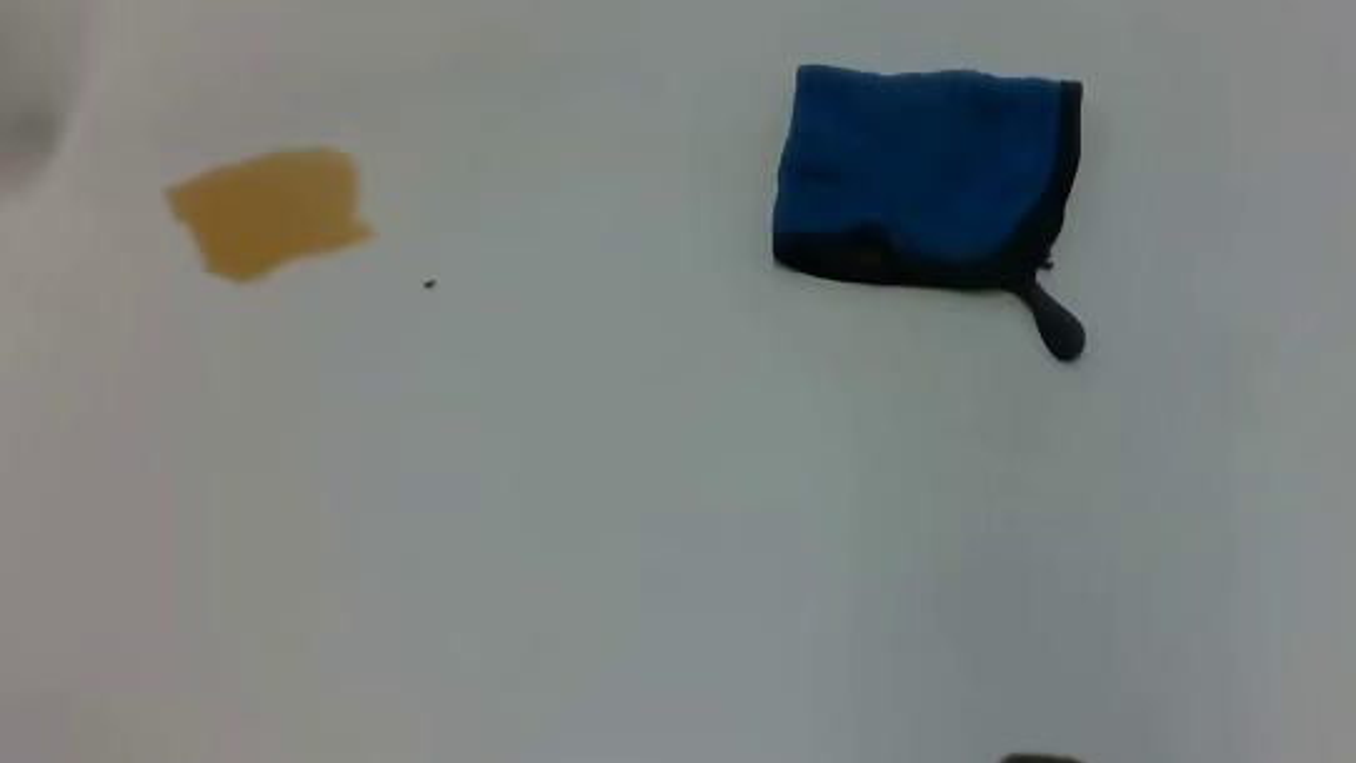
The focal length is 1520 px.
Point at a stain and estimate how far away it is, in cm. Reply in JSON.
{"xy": [268, 211], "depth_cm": 61.5}
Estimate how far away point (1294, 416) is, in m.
0.561
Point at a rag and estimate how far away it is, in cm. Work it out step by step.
Location: (926, 171)
Endpoints: (774, 207), (1061, 217)
Size in pixels = √((1061 - 774)² + (217 - 207)²) = 287 px
Actual size ≈ 11.3 cm
Distance = focal length · actual size / size in pixels = 1520 · 11.3 / 287 = 59.8 cm
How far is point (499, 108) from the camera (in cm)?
64.4
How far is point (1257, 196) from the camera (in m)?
0.616
